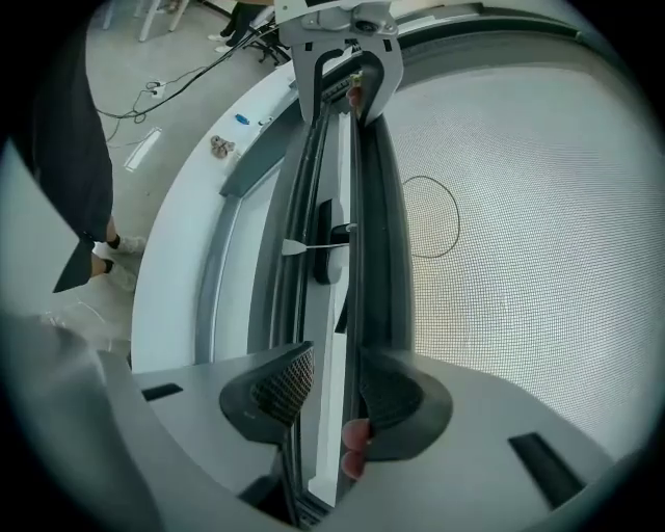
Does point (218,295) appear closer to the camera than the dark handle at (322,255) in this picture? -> no
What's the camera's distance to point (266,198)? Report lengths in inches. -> From the viewpoint of this photo, point (266,198) is 21.9 inches away.
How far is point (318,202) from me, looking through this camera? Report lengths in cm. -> Point (318,202) sits 21.5 centimeters from the camera.
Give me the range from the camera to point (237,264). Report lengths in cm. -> In camera coordinates, point (237,264) has a depth of 57.0 centimeters.
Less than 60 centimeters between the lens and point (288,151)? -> yes
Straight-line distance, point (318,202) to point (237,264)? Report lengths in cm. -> Point (237,264) lies at a distance from point (318,202) of about 52.0 centimeters.
